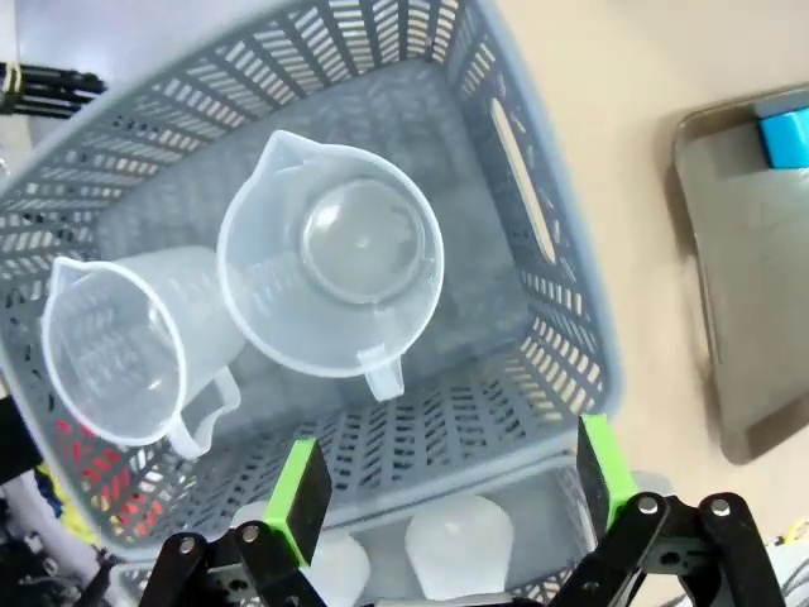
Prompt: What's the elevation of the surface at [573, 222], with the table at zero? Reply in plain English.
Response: It's 12.8 centimetres up.

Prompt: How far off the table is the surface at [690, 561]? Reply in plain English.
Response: It's 23.7 centimetres up.

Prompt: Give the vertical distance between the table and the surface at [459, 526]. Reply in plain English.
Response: Its height is 4.3 centimetres.

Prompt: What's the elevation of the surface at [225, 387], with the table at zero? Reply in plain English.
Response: It's 3.5 centimetres up.

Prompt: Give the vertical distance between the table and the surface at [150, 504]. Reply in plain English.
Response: It's 9.2 centimetres up.

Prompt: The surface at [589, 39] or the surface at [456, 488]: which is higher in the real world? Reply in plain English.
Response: The surface at [456, 488] is higher.

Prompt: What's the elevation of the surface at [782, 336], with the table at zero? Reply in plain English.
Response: It's 0.0 centimetres up.

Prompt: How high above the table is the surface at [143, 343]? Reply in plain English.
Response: It's 4.4 centimetres up.

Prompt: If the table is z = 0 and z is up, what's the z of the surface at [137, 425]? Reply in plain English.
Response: Its height is 11.3 centimetres.

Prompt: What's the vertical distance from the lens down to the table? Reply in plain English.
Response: It's 30.4 centimetres up.

